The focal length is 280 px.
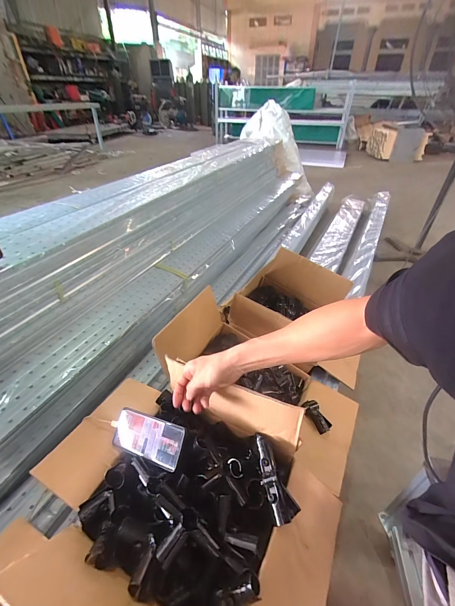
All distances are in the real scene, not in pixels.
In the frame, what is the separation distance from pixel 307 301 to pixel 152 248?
2.207 feet

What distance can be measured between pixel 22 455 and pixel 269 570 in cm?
62.0

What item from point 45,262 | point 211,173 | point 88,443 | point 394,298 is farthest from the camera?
point 211,173

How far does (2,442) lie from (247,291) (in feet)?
2.727

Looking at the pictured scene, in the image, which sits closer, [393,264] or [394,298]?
[394,298]

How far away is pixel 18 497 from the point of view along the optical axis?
0.673 m

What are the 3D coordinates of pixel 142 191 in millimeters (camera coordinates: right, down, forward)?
(-365, -481, 1216)

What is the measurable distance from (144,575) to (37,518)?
0.446 m

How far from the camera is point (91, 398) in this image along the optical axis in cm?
85.5

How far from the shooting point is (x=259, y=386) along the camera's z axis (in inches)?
30.80

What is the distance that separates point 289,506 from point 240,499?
8.3 centimetres

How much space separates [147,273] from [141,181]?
1.559 feet

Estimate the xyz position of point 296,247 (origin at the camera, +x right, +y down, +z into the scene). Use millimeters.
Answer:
(424, -341, 1725)

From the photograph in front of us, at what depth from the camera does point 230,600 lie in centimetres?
40.1

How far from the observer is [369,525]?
2.368 feet

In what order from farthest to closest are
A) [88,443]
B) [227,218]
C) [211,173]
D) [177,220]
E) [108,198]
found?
1. [227,218]
2. [211,173]
3. [177,220]
4. [108,198]
5. [88,443]

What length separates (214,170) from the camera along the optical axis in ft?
5.066

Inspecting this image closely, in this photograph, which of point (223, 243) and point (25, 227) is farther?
point (223, 243)

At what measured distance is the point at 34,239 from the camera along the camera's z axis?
0.826 metres

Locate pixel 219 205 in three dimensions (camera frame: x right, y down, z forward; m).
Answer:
(-0.048, -0.548, 1.579)

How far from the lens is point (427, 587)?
31.5 cm

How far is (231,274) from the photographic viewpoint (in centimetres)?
146.0
